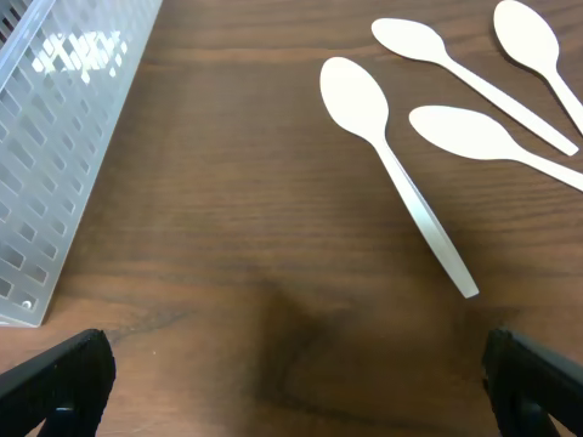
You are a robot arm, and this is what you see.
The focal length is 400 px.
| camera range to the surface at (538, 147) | 23 cm |
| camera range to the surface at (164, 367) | 18 cm |
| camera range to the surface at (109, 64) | 25 cm |
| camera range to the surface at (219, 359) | 18 cm |
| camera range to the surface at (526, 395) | 8 cm |
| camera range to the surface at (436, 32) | 29 cm |
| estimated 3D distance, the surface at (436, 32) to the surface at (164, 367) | 29 cm |
